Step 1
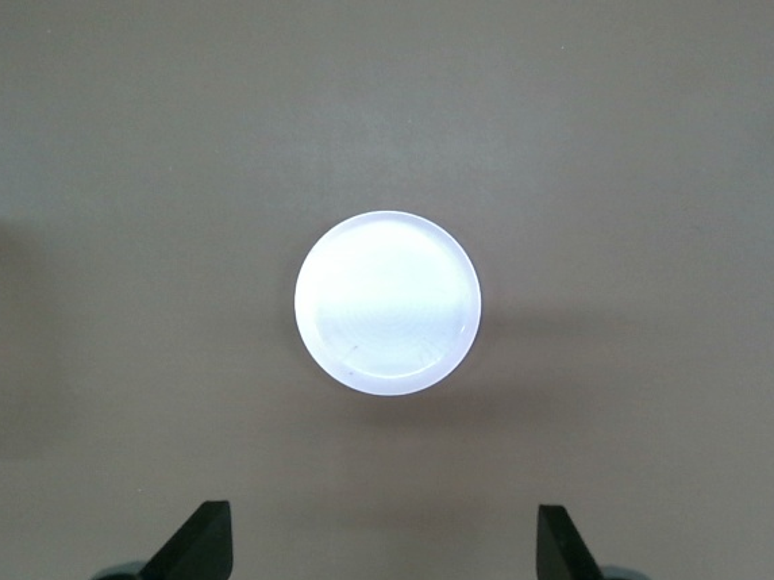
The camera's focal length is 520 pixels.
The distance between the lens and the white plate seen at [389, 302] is 523 mm.
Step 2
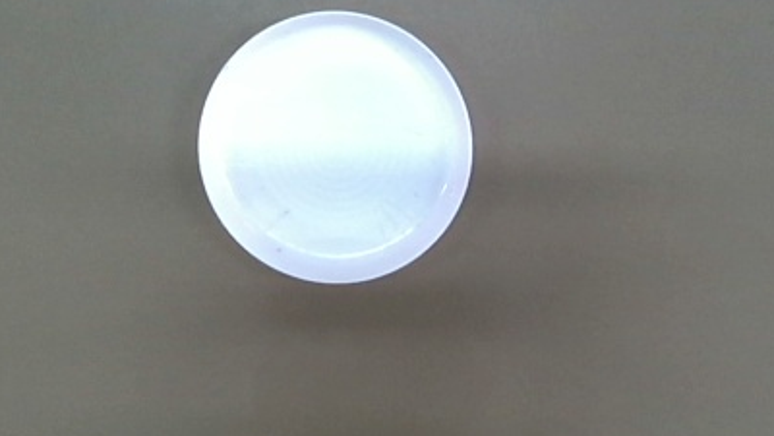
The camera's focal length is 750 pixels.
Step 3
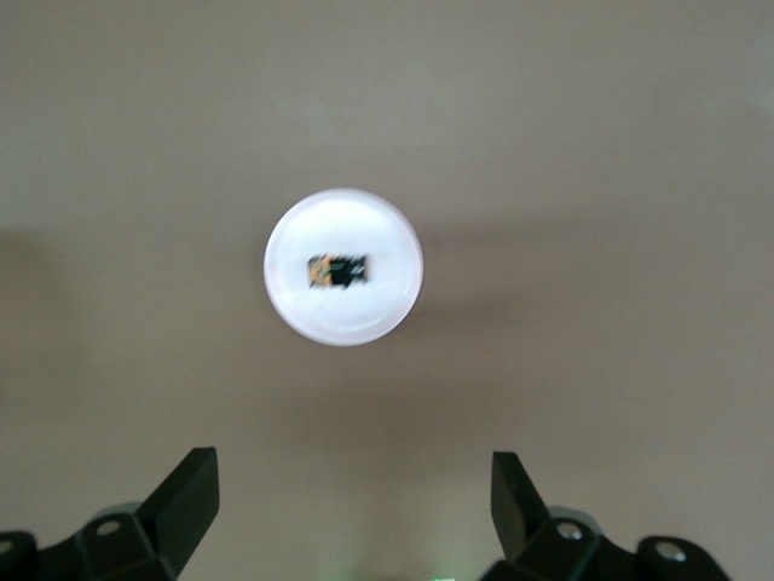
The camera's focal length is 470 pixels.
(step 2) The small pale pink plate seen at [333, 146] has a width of 183 mm.
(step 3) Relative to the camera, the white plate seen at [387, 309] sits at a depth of 566 mm.
